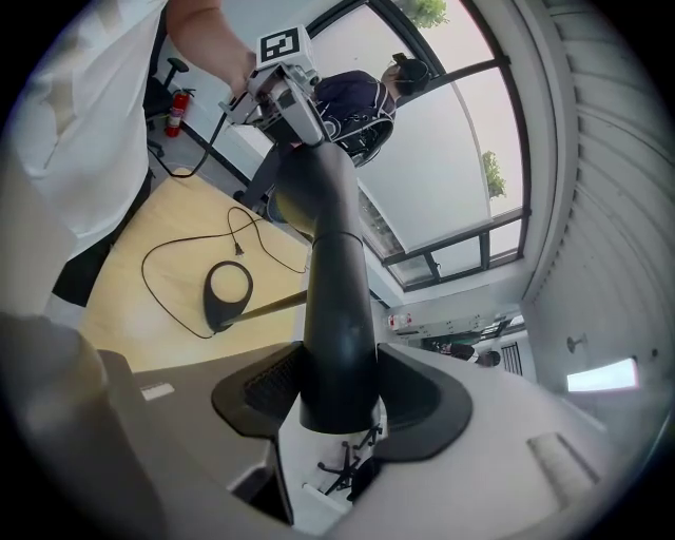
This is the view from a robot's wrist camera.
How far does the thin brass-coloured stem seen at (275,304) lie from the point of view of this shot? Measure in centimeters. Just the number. 16.4
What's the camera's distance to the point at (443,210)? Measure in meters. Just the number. 1.585
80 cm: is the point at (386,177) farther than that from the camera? Yes.
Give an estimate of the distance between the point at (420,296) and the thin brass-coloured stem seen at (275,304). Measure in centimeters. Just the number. 285.8
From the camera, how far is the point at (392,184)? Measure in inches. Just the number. 58.7
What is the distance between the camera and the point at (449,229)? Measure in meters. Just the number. 1.749
